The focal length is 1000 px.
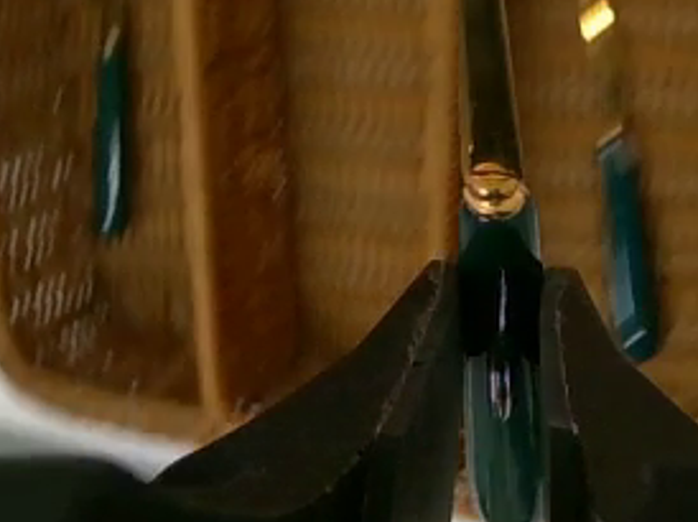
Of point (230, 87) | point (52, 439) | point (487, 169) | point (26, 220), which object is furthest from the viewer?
point (52, 439)

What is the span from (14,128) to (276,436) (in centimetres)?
33.4

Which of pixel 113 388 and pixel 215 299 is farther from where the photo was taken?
pixel 113 388

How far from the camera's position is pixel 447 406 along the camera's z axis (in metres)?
0.12

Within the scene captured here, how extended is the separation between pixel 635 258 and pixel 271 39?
0.483 ft

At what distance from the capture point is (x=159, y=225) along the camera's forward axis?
423 millimetres

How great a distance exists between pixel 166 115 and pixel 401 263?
0.352 ft

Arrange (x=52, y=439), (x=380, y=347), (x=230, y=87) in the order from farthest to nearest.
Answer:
(x=52, y=439) → (x=230, y=87) → (x=380, y=347)

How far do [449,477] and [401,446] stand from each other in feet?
0.14

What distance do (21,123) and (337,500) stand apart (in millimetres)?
355

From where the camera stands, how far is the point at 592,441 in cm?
8.1

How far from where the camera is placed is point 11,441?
1.757ft

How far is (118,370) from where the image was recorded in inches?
16.72

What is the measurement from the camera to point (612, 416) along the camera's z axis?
0.285 feet

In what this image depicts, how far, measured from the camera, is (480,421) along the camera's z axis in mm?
141

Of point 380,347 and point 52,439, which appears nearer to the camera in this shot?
point 380,347

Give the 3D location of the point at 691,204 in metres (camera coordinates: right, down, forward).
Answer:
(0.113, -0.018, 0.320)

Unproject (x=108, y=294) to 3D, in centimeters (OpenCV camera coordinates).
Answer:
(-9.8, 1.3, 44.4)

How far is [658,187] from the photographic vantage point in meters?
0.32

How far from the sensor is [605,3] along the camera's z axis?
0.30m

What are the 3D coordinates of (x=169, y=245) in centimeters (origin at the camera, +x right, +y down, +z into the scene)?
(-7.1, -0.7, 42.6)

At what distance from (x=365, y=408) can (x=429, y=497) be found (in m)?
0.02
